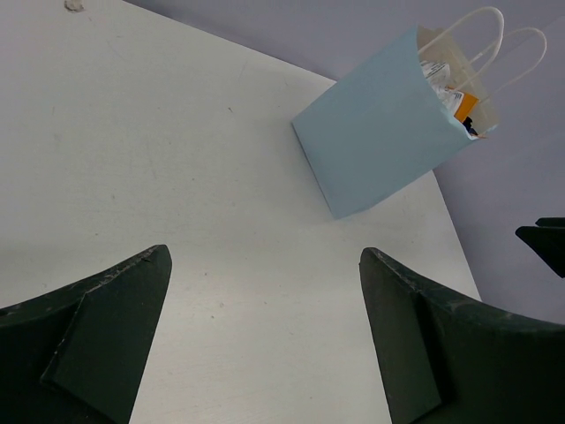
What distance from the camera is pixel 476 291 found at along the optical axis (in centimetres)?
79.3

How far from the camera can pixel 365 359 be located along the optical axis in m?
0.540

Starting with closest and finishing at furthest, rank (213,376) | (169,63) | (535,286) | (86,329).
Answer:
1. (86,329)
2. (213,376)
3. (169,63)
4. (535,286)

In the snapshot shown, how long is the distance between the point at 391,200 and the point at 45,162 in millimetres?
626

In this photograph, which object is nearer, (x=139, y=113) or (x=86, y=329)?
(x=86, y=329)

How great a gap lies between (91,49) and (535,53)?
91.5 cm

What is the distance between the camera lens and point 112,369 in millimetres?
99

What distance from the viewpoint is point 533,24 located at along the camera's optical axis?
30.09 inches

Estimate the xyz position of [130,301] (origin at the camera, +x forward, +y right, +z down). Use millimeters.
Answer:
(111, -47, 28)

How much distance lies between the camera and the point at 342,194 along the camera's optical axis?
23.56 inches

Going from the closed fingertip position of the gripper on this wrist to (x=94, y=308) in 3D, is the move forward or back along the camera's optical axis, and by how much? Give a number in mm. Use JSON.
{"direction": "back", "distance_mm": 60}

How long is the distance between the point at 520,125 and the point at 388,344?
902 millimetres

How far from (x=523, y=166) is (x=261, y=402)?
0.769m

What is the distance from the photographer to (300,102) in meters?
0.709

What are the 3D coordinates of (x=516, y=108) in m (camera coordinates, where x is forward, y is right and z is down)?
(0.806, 0.567, -0.252)

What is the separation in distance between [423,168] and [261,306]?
297mm

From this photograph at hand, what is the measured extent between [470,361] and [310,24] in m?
0.735

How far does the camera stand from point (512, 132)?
31.86 inches

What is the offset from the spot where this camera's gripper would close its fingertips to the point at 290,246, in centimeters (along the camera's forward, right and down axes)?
(39.7, 2.8, 3.3)

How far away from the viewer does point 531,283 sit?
0.759 meters

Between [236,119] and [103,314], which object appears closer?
[103,314]

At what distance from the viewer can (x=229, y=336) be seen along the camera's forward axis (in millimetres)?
438

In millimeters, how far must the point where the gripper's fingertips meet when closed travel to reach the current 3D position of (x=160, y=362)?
301

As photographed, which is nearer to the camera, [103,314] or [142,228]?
[103,314]

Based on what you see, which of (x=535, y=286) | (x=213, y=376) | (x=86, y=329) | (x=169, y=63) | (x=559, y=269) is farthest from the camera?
(x=535, y=286)

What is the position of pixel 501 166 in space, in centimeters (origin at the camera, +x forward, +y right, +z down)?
(82.4, 54.3, -11.7)

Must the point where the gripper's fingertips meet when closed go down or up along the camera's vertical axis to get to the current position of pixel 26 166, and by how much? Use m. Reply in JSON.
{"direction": "up", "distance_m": 0.072}
